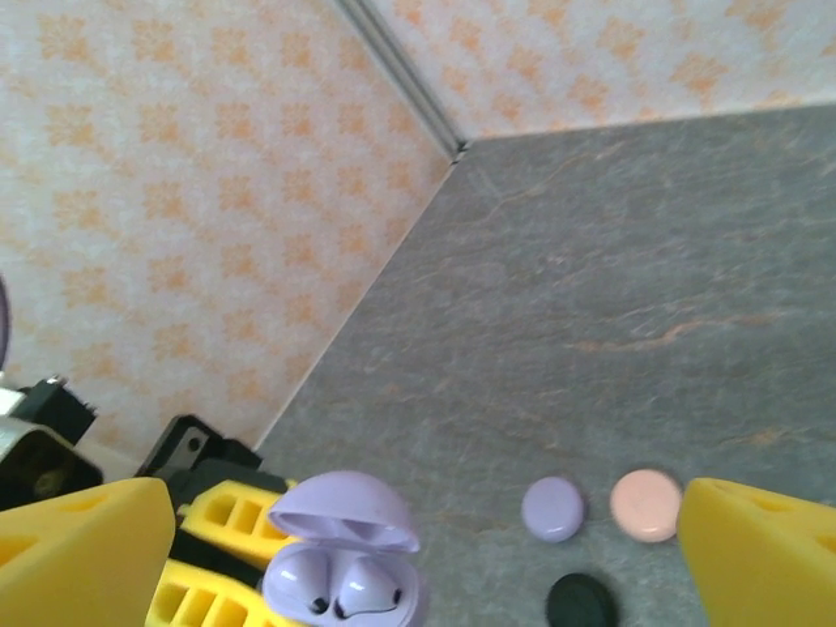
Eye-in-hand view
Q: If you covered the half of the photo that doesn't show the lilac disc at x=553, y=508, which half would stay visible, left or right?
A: right
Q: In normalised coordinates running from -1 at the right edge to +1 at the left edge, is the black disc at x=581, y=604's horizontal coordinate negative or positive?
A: negative
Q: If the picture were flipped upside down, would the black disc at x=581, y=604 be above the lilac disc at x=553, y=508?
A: yes
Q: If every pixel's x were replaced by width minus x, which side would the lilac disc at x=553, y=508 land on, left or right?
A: left
